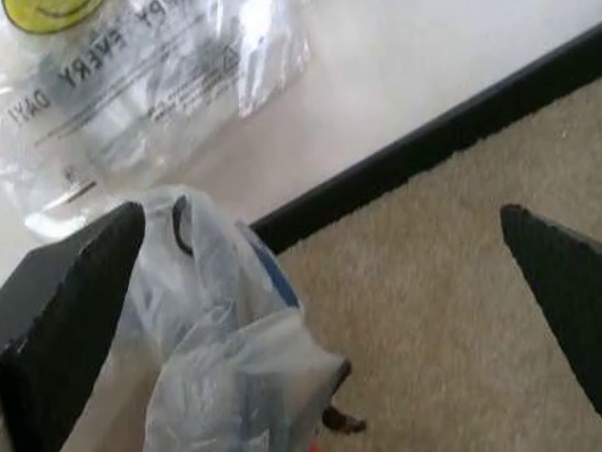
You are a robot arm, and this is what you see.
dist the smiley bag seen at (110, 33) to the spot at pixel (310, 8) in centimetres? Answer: roughly 19.8 cm
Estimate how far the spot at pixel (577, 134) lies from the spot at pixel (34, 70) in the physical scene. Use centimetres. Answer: roughly 56.5 cm
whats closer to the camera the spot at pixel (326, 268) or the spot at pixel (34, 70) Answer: the spot at pixel (34, 70)
